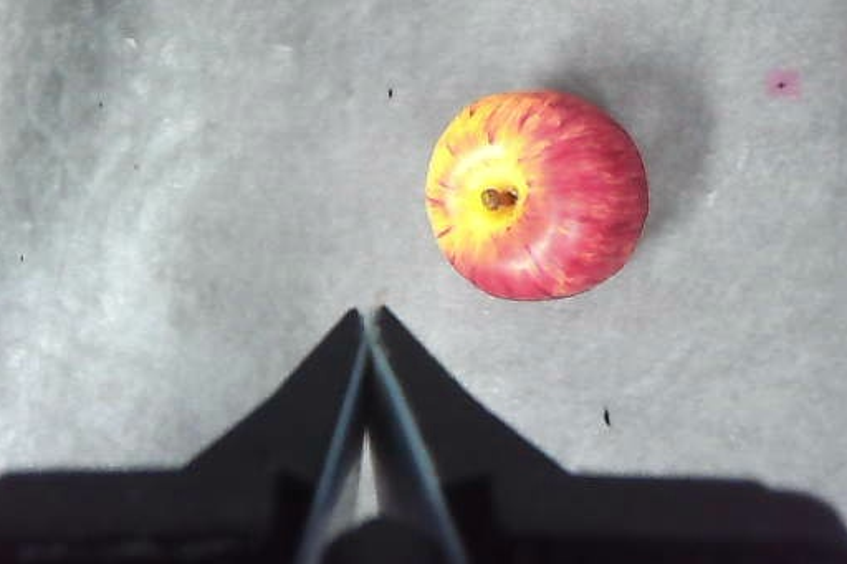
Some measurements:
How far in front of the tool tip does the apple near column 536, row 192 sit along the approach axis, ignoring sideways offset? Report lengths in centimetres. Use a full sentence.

Only counting the approach direction, the apple near column 536, row 192 is forward of the fingertip plane by 10 cm.

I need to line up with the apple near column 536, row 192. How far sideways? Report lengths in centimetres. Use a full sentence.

The side-to-side move that centers the gripper on the apple near column 536, row 192 is 5 cm right.

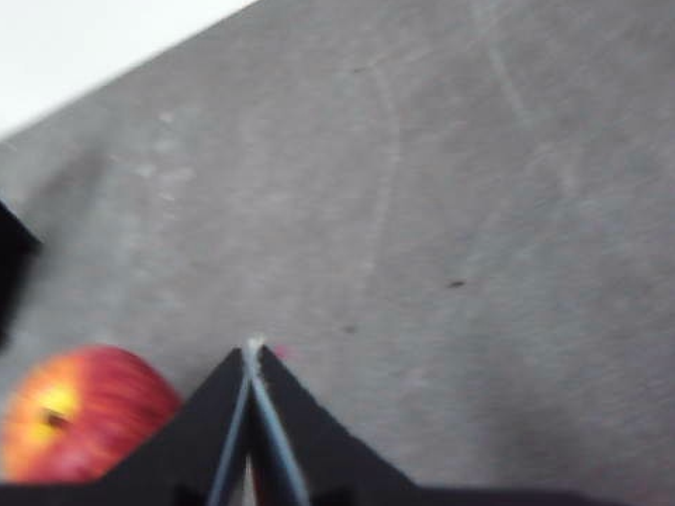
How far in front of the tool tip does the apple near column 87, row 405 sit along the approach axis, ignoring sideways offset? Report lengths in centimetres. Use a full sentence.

Only counting the approach direction, the apple near column 87, row 405 is forward of the fingertip plane by 8 cm.

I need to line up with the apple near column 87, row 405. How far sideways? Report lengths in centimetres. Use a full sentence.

The side-to-side move that centers the gripper on the apple near column 87, row 405 is 6 cm left.

